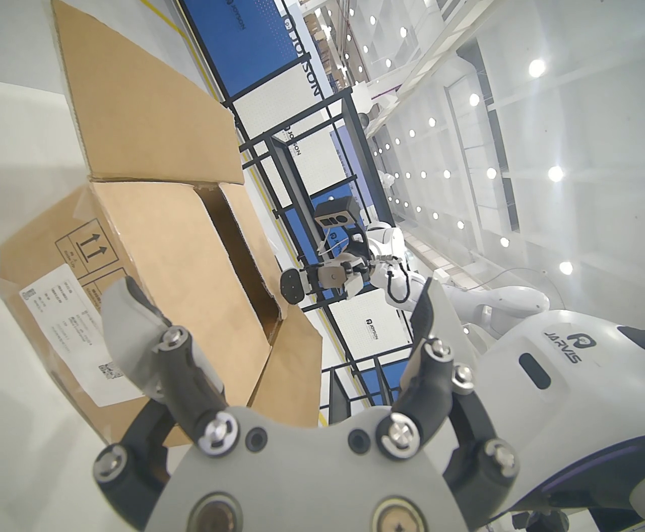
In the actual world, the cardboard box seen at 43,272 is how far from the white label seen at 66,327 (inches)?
2.0 in
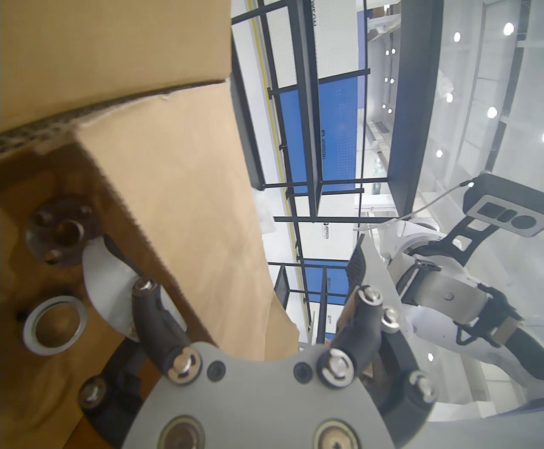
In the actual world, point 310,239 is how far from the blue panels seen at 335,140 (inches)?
68.7 in
